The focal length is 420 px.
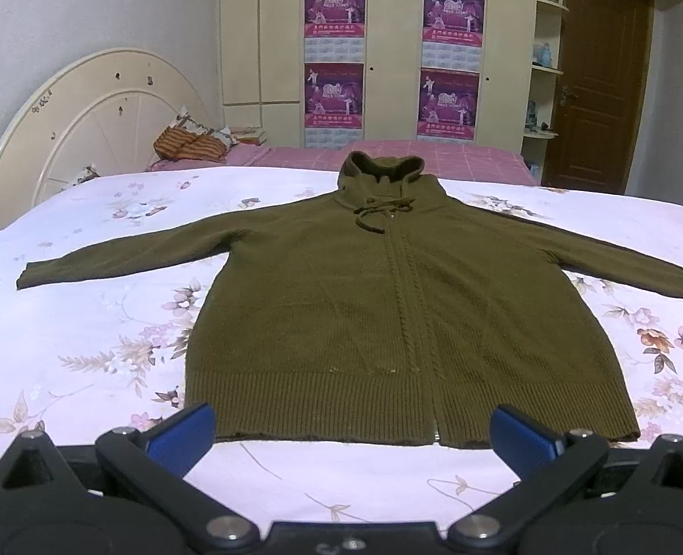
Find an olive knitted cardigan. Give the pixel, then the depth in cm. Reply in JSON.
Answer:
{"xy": [393, 308], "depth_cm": 44.9}

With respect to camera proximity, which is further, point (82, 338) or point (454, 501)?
point (82, 338)

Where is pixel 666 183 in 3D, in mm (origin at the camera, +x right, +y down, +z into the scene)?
(2249, -707, 2246)

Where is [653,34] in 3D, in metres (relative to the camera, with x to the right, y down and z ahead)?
(2.242, -1.844, 2.063)

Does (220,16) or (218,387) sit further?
(220,16)

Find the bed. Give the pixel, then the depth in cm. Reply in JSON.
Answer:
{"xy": [81, 364], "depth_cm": 36.6}

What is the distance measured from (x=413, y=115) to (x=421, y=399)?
8.062 feet

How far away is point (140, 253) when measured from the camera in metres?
0.56

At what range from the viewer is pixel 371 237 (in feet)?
1.99

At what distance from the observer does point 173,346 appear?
400 mm

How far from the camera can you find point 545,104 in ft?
8.41

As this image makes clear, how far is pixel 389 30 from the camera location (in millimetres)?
2215

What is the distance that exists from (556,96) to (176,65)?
2.44 metres

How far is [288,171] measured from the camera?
0.93 meters

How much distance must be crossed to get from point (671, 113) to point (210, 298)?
3.12 metres

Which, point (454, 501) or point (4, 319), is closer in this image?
point (454, 501)

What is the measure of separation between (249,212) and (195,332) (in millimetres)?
319

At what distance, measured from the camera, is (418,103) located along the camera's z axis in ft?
8.02

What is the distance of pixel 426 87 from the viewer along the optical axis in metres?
2.39
